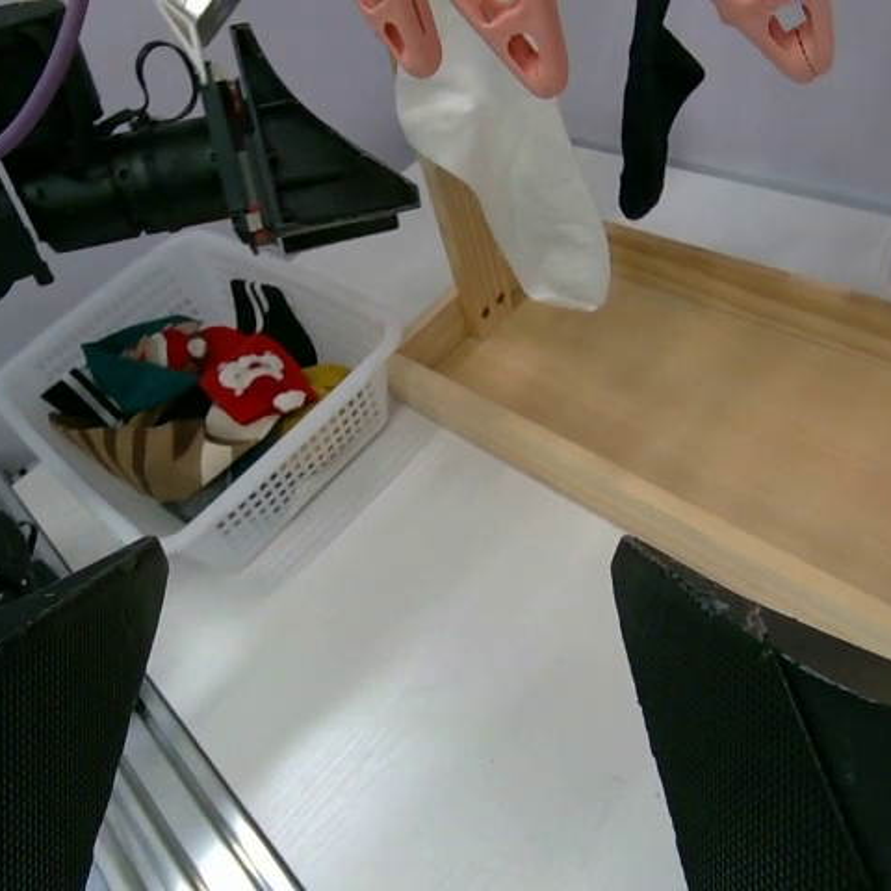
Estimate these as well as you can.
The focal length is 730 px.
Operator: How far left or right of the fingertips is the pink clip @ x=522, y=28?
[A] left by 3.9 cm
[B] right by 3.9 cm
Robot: [B]
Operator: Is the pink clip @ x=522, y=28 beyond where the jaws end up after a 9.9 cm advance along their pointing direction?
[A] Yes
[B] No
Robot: [A]
